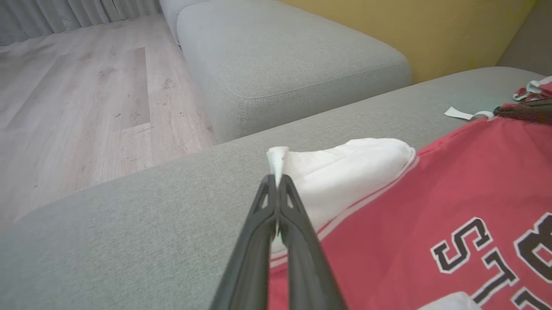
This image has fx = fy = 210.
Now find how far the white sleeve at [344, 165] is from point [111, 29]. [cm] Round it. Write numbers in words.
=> three hundred sixteen centimetres
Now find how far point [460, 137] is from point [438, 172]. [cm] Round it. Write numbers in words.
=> six centimetres
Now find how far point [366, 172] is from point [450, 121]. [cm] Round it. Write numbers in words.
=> twenty-five centimetres
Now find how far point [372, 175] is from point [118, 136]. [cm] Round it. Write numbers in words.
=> one hundred seven centimetres
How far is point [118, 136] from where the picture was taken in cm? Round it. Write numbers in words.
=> ninety centimetres
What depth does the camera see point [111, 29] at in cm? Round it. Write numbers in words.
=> two hundred twenty-two centimetres
